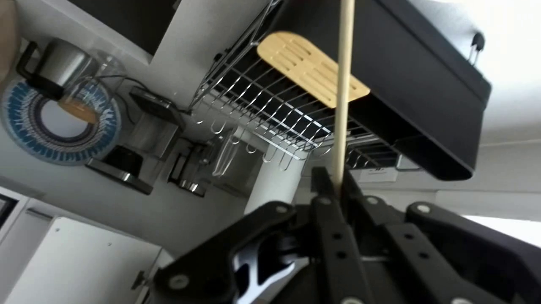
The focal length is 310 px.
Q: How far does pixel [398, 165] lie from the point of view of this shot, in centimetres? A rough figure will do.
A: 52 centimetres
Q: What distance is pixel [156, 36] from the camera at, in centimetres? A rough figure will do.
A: 97 centimetres
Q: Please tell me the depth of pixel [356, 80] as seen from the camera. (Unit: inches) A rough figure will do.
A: 12 inches
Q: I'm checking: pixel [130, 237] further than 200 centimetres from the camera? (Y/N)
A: N
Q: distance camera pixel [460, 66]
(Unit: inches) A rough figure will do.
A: 15 inches
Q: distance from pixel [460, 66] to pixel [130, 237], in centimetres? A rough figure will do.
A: 106 centimetres
